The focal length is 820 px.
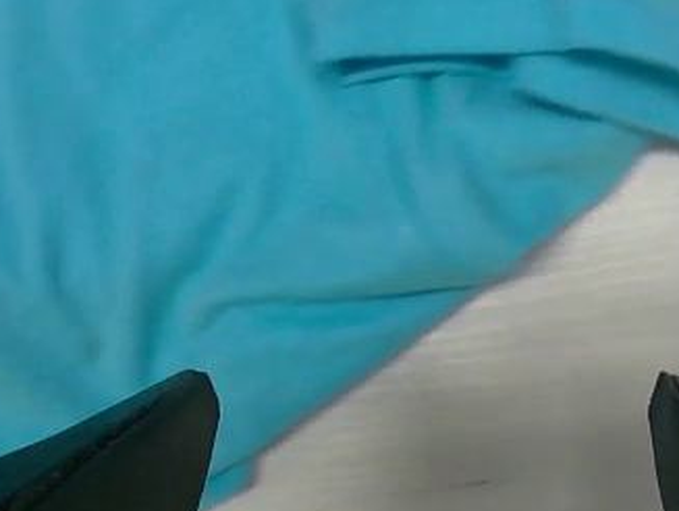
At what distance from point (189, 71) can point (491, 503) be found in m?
0.146

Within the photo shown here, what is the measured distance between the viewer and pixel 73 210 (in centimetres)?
23.6

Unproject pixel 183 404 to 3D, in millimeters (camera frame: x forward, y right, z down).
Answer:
(138, -25, 25)

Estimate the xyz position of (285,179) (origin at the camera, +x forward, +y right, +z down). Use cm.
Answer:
(22.3, -1.4, -2.0)

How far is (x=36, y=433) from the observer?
0.825 feet

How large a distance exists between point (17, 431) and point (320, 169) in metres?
0.121

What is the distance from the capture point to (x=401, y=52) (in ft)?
0.657

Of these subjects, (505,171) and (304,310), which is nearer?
(505,171)

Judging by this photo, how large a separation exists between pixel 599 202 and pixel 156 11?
0.129 meters

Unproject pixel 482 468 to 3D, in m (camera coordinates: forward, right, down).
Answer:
(0.226, 0.041, 0.061)

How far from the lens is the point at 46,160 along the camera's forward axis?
0.239 m

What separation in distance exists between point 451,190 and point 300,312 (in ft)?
0.180

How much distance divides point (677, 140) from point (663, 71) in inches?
1.19

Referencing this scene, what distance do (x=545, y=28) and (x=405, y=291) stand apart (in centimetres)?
7.2

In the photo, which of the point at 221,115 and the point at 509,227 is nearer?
the point at 509,227

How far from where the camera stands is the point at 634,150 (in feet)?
0.649

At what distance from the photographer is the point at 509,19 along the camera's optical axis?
19.1cm

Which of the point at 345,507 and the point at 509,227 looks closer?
the point at 509,227

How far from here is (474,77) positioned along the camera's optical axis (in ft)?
0.669

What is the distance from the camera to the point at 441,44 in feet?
0.651

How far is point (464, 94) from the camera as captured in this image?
0.203 m
